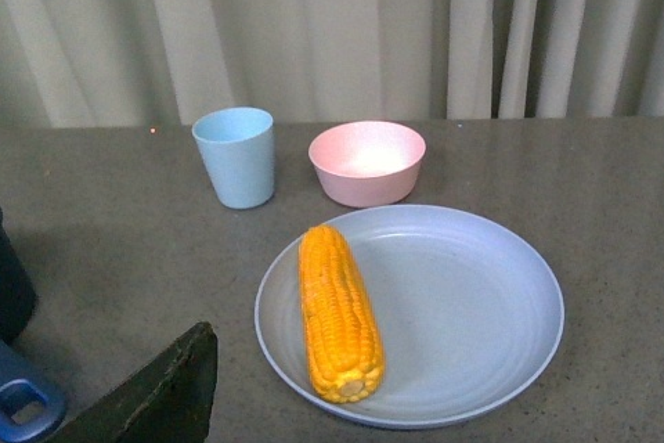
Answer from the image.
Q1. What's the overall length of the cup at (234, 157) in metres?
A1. 0.103 m

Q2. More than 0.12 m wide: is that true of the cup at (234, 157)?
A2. No

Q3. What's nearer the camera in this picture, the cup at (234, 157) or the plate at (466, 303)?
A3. The plate

